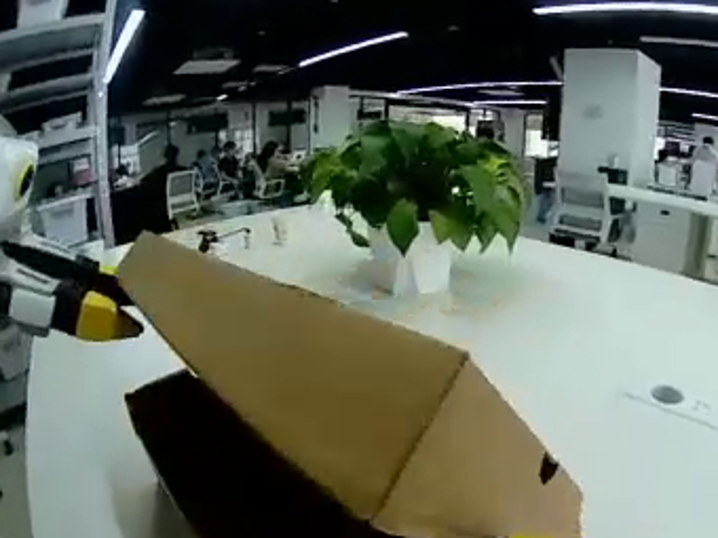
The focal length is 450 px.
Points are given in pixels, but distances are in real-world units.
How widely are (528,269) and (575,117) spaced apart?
513.8 centimetres

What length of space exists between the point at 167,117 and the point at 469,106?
14.862ft

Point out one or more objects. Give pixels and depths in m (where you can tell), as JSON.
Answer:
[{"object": "table", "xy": [685, 477], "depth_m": 0.265}, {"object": "shoe box", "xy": [305, 520]}, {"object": "potted plant", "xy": [414, 203], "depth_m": 0.656}]

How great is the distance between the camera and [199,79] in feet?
20.172

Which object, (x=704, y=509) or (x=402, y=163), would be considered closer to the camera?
(x=704, y=509)

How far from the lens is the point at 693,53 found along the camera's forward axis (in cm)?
385.6

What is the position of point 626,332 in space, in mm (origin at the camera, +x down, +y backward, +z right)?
(84, -551, 381)

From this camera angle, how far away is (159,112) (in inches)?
239.14

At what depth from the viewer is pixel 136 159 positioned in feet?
19.650

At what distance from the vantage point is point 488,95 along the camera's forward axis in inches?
233.70

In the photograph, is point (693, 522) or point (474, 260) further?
point (474, 260)

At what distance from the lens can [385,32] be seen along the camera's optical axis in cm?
508.6

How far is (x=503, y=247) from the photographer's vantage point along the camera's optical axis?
1066mm

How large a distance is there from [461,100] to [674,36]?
3.192 metres

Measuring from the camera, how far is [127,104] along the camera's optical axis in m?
5.811

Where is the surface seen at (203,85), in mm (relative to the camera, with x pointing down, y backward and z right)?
(-2854, -6223, -2524)

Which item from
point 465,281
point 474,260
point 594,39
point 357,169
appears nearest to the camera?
point 357,169

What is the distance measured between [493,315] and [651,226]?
267.0cm
